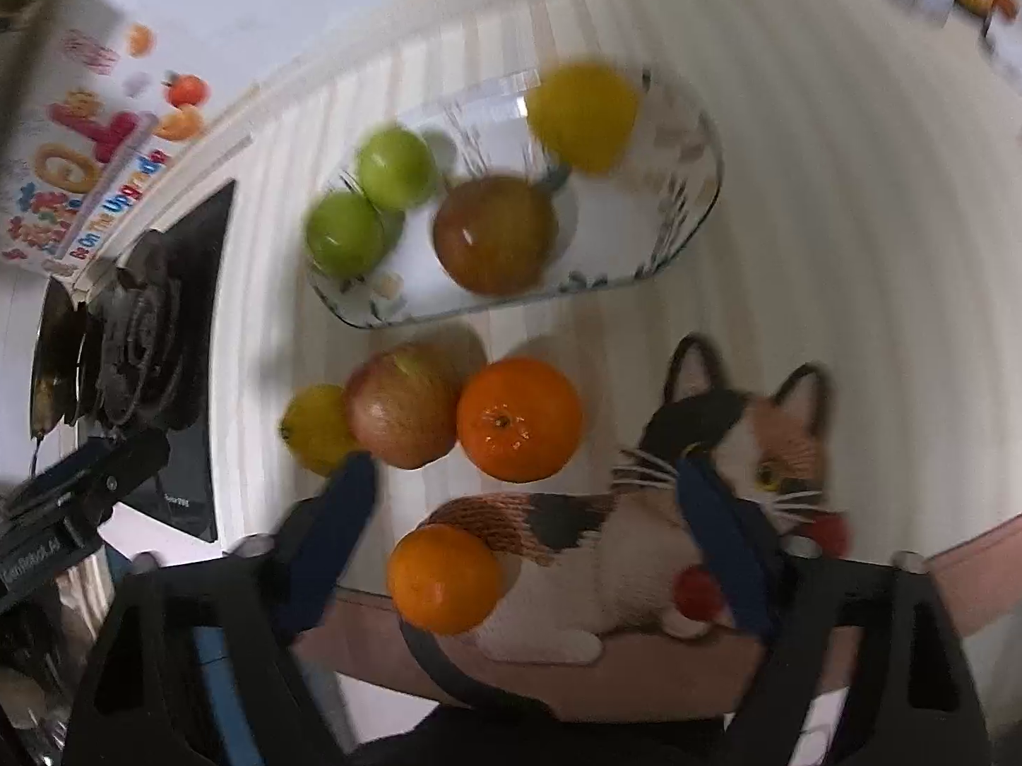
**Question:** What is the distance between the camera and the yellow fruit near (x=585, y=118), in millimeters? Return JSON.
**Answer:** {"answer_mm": 202}

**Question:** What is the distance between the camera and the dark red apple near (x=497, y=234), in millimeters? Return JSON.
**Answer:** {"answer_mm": 200}

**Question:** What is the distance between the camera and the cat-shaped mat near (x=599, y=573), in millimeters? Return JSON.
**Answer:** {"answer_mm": 211}

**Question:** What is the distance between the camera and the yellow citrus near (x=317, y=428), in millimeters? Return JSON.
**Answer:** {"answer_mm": 231}

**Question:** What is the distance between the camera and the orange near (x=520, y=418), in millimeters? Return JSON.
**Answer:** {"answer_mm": 193}

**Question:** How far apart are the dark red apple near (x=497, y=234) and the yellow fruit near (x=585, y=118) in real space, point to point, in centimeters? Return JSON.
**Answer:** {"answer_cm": 7.8}

